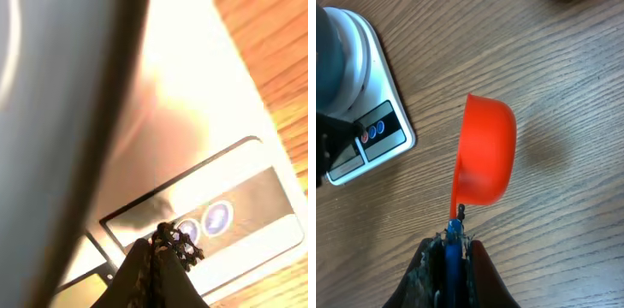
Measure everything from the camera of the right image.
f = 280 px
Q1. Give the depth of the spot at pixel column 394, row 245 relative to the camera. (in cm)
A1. about 35.7 cm

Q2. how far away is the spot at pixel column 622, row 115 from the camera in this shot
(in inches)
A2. about 9.9 in

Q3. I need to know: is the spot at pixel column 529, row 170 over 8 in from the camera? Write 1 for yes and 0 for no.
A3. 1

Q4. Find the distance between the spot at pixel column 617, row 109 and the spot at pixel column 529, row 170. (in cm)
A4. about 9.8 cm

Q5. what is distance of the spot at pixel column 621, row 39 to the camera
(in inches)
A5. about 9.8 in

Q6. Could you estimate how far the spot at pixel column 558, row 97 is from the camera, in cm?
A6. about 27.2 cm

